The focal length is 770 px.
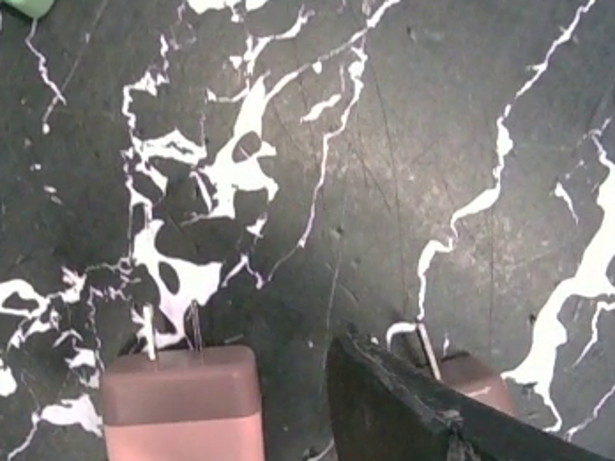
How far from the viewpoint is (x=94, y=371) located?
0.716 ft

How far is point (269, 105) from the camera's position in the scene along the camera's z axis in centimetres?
21.8

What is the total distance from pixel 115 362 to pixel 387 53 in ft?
0.370

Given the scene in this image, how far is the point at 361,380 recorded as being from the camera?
0.131 meters

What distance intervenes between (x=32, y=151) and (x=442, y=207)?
117mm

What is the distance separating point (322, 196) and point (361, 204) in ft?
0.036

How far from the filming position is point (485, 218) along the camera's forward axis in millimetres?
223

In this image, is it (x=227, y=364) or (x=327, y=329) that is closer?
(x=227, y=364)

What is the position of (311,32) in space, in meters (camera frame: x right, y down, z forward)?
(0.000, -0.054, 0.218)

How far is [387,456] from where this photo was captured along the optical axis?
0.118 metres

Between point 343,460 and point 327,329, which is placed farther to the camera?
point 327,329

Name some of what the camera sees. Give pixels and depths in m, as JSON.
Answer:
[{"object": "pink plug", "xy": [186, 437], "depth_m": 0.193}]

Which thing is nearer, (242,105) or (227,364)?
(227,364)

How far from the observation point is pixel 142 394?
0.192 meters

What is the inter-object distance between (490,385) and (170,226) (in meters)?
0.094

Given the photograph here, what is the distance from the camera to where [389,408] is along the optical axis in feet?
0.382

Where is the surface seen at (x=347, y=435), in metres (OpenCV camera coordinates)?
(0.007, 0.037, 0.140)

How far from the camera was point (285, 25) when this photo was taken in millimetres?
217
